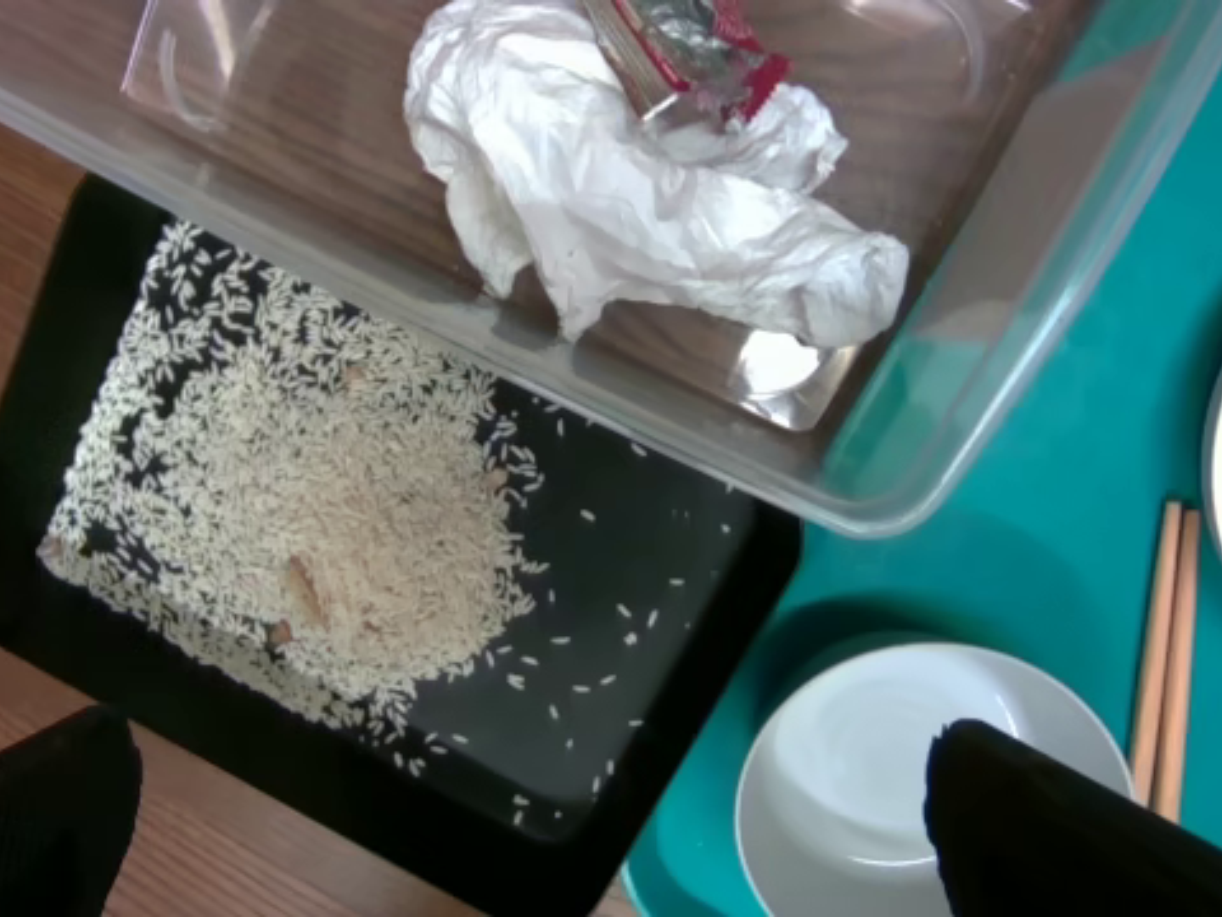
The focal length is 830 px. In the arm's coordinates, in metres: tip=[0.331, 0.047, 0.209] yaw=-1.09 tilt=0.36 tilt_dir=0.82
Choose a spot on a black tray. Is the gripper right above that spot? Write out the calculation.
Black tray: pixel (538, 867)
Going straight down, the gripper lands at: (607, 483)
Offset right in the image ~ -0.024 m
Offset up in the image ~ -0.153 m
Image right, in the arm's axes = (cos(yaw), sin(yaw)) = (cos(-1.09), sin(-1.09)) = (0.462, -0.887)
Image up, in the arm's axes = (-sin(yaw), cos(yaw)) = (0.887, 0.462)
Move = offset right * image right + offset up * image up = -0.024 * (0.462, -0.887) + (-0.153) * (0.887, 0.462) = (-0.147, -0.049) m
Goal = tip + move = (0.331, 0.047) + (-0.147, -0.049) = (0.184, -0.002) m
Distance to move = sqrt((-0.147)**2 + (-0.049)**2) = 0.155 m
Lined up (within 0.02 m)? 0.155 >= 0.02, so no
